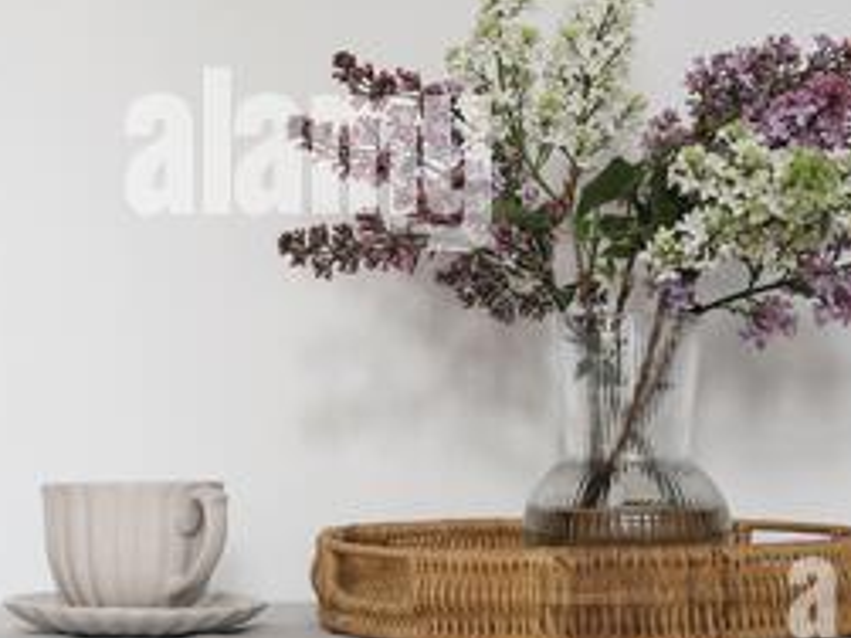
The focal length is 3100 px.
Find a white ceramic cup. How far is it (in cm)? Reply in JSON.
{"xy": [133, 541], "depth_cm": 186.7}
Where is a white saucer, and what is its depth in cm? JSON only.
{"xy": [133, 615], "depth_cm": 183.3}
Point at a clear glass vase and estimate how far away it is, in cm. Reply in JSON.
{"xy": [628, 439], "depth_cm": 184.6}
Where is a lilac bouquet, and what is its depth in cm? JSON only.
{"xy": [659, 178], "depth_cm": 187.0}
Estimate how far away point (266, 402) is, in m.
2.078
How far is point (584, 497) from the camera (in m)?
1.839
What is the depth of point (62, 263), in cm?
208.6
